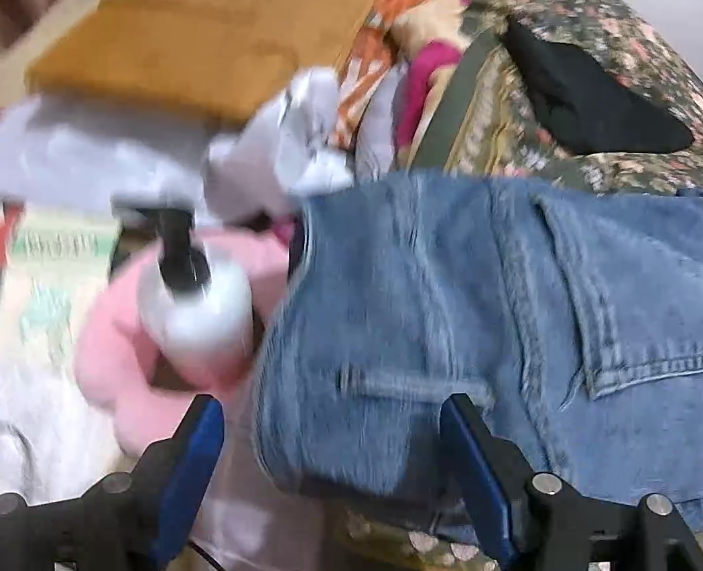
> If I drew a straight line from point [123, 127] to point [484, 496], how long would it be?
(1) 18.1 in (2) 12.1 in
(1) 18.1 in
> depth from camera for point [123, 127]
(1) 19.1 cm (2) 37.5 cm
(2) 37.5 cm
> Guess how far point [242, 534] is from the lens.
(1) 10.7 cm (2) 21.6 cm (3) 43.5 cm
(2) 21.6 cm
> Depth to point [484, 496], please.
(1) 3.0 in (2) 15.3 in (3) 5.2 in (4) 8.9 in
(1) 3.0 in
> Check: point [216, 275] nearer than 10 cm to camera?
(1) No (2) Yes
(1) No
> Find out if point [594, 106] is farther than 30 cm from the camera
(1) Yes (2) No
(1) Yes
